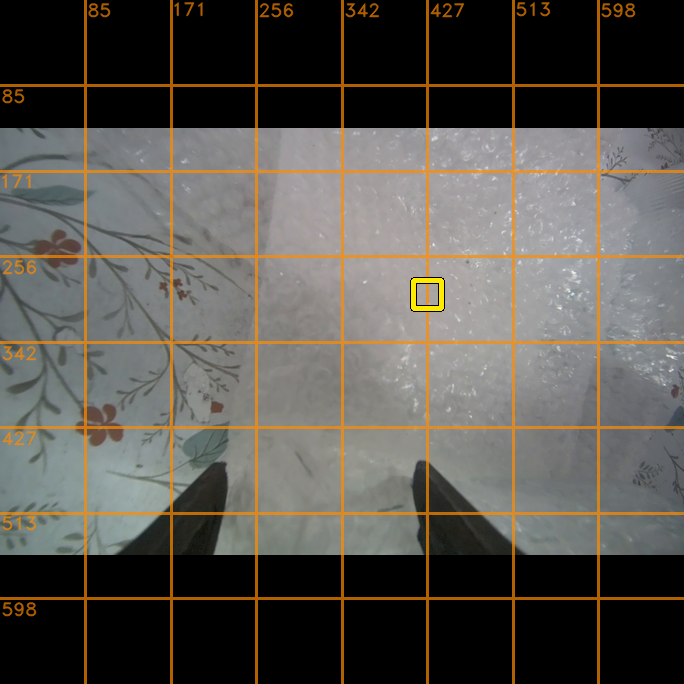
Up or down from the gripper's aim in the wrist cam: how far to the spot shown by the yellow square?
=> up by 5cm
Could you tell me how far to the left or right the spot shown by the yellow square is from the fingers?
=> right by 6cm
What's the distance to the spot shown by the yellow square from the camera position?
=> approx. 14cm
